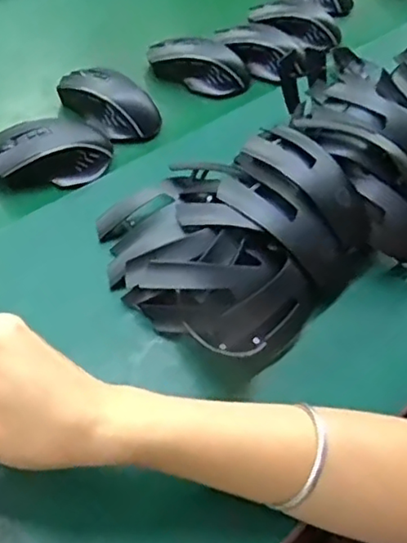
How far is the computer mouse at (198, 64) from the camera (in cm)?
67.6
